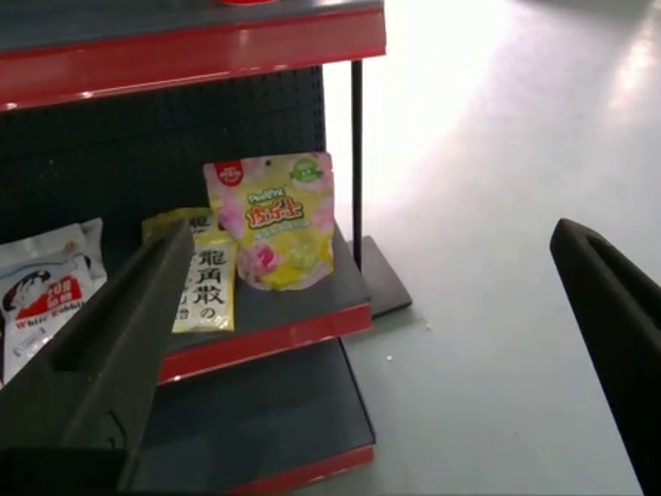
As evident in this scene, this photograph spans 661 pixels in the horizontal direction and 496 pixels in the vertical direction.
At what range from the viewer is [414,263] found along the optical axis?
1.477 meters

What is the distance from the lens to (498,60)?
2.428m

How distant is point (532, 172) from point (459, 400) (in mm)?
1039

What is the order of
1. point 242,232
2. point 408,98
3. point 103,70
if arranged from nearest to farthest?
point 103,70 → point 242,232 → point 408,98

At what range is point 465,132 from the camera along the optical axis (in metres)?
1.972

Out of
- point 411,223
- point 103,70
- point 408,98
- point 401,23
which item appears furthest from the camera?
point 401,23

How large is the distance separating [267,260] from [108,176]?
12.55 inches

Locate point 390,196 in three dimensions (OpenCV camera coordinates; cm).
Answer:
(21.9, -18.3, 169.0)

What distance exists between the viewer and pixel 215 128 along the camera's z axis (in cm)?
77.7

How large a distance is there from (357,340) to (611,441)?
2.166 feet

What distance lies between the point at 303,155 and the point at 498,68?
208.7cm

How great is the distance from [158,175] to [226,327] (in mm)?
309

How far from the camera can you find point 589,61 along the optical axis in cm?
243.9

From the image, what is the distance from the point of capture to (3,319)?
0.672 m

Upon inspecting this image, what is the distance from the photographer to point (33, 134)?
0.700 metres

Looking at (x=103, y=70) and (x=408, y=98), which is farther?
(x=408, y=98)

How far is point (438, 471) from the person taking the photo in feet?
3.468

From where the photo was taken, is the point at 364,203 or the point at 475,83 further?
the point at 475,83

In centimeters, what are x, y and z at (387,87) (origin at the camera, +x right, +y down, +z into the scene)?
(27.3, -76.1, 221.5)

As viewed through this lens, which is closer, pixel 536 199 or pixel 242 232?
pixel 242 232

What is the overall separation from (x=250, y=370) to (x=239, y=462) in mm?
207

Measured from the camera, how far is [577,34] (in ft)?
8.762

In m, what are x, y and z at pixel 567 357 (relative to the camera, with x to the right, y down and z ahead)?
(0.652, 0.301, 1.264)
